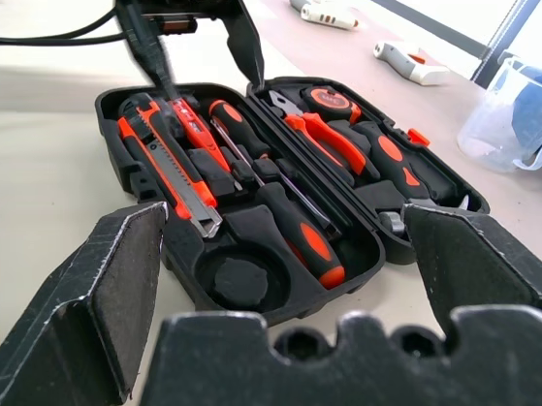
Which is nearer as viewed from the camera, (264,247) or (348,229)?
(264,247)

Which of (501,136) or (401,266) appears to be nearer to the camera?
(401,266)

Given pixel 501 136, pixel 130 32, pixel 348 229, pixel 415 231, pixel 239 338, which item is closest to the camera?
pixel 239 338

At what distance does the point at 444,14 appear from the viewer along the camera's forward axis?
0.909 m

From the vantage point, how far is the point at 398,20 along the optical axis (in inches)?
39.00

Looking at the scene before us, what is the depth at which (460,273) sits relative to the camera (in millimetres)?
77

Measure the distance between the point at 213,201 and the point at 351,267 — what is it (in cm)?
10.6

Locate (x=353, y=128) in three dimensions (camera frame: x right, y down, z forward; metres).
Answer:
(0.086, -0.078, 0.400)

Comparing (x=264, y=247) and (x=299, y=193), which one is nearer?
(x=264, y=247)

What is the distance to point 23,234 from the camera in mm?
232

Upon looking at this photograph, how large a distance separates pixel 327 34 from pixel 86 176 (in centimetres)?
56.5

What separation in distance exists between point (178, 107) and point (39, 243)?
169 mm

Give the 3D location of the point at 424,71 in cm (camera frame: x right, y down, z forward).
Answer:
(24.7, -21.3, 62.1)

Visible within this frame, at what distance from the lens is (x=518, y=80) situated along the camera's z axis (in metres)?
0.430

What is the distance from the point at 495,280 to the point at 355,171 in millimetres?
292

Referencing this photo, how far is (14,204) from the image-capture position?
24.5 centimetres

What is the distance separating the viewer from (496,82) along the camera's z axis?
45.9cm

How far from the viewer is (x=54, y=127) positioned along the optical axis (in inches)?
12.34

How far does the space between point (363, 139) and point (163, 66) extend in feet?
0.712

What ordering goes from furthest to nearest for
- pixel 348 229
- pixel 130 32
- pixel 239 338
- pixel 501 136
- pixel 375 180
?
pixel 501 136, pixel 375 180, pixel 348 229, pixel 130 32, pixel 239 338

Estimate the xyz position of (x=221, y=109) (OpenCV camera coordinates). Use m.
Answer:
(-0.045, -0.088, 0.355)

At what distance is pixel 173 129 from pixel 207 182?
0.070m

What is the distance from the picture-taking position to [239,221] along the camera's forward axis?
26.0 cm
